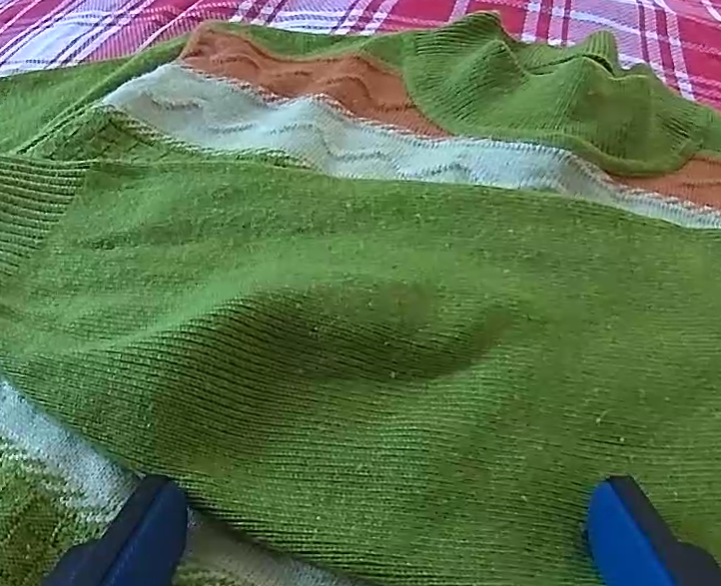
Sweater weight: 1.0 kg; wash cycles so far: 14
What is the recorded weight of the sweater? The sweater's recorded weight is 1.0 kg.
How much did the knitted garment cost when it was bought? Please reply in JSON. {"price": null, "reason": "The photo doesn't show what the garment cost, so I can't tell."}
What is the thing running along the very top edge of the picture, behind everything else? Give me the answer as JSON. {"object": "plaid cloth", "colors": ["red", "pink", "white"]}
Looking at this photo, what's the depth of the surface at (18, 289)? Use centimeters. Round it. 15
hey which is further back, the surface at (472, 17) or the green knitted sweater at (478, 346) surface at (472, 17)
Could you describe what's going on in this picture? A mostly green knitted sweater with orange and pale bands lies loosely folded on a red, pink and white plaid cloth. Two dark gripper fingers with blue inner faces reach in from the bottom corners, on either side of part of the sweater.
